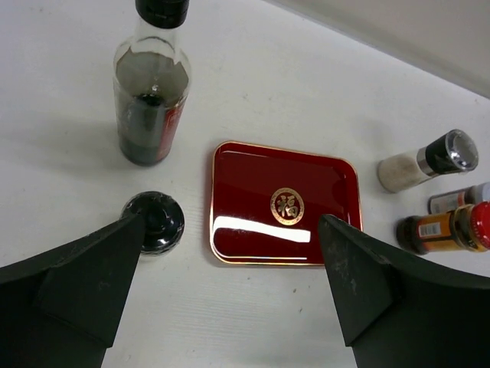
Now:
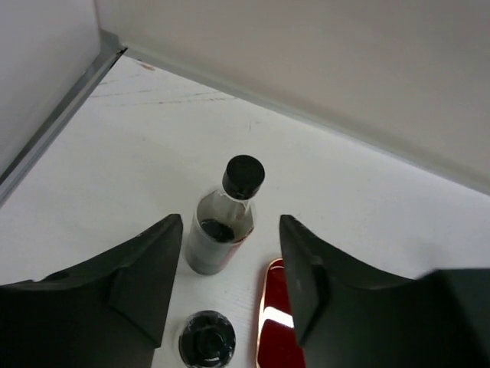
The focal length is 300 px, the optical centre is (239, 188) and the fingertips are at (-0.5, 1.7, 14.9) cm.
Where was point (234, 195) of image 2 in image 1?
[153, 18]
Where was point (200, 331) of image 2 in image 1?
[141, 211]
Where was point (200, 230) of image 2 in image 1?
[123, 92]
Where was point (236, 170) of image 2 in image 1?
out of view
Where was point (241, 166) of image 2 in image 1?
out of view
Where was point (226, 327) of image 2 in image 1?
[170, 204]
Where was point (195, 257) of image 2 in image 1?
[127, 140]
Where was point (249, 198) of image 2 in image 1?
[176, 26]
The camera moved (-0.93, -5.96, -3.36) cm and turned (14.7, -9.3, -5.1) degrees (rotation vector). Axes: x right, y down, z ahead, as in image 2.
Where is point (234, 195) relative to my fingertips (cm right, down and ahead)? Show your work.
Match in image 1: (153, 18)
Lens distortion: small
Corrected for the turn = (153, 18) rotated by (-14.7, 9.3, 5.1) degrees = (220, 108)
Parallax in y = 108 - 195 = -87 px
Pixels from centre = 108 - 188 = -80 px
Depth = (focal length * move down - pixels from centre * move ahead) / parallax = (300 * (-5.96) - (-80) * (-3.36)) / (-87) = (-1788 - 268.8) / (-87) = -2056.8 / (-87) = 23.6 cm
Right of the camera = (x - centre x) * depth / focal length = (234 - 239) * 23.6 / 300 = -0.4 cm
Down from the camera = (y - centre y) * depth / focal length = (195 - 188) * 23.6 / 300 = 0.6 cm
Offset = (right, down, depth) - fingertips = (-0.4, 0.6, 23.6) - (-0.5, 1.7, 14.9) = (0.1, -1.1, 8.7) cm
Would the fingertips close on that exact spot? no
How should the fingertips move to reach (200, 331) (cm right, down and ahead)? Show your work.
Match in image 1: (141, 211)
Lens distortion: small
Corrected for the turn = (141, 211) rotated by (-14.7, 9.3, 5.1) degrees = (184, 282)
Parallax in y = 282 - 331 = -49 px
Pixels from centre = 282 - 188 = 94 px
Depth = (focal length * move down - pixels from centre * move ahead) / parallax = (300 * (-5.96) - 94 * (-3.36)) / (-49) = (-1788 - (-315.84)) / (-49) = -1472.16 / (-49) = 30.0 cm
Right of the camera: about -4.0 cm
Down from the camera: about 14.5 cm
Offset = (right, down, depth) - fingertips = (-4.0, 14.5, 30.0) - (-0.5, 1.7, 14.9) = (-3.5, 12.8, 15.1) cm
Would the fingertips close on that exact spot? no
